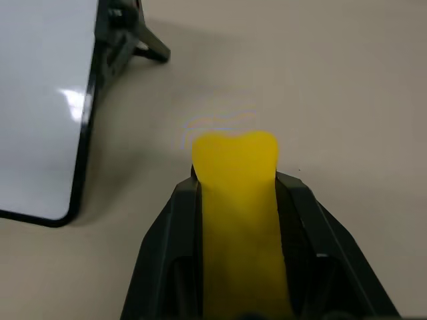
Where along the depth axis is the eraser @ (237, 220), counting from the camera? approximately 8.4cm
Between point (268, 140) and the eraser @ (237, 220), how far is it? approximately 3.6cm
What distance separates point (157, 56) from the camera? approximately 15.9cm
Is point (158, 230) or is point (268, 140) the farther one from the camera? point (268, 140)
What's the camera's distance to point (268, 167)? approximately 9.6cm
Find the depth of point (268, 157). approximately 9.9cm
